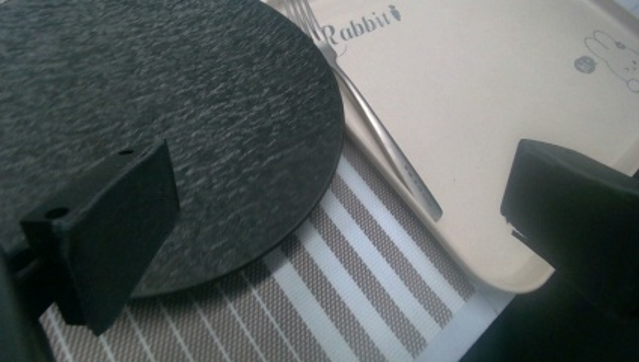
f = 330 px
How far is the plate at (172, 113) from where the picture was taken (inches)? Digits only. Answer: 7.4
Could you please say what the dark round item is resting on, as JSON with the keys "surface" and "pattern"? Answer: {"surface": "woven mat", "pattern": "brown and white stripes"}
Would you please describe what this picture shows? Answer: A dark round plate, a metal fork and a cream tray with a rabbit design are seen between two black gripper fingers, with a striped mat beneath.
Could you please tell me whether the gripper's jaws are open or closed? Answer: The gripper's jaws are open.
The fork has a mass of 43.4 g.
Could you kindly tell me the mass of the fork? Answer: The fork has a mass of 43.4 g.
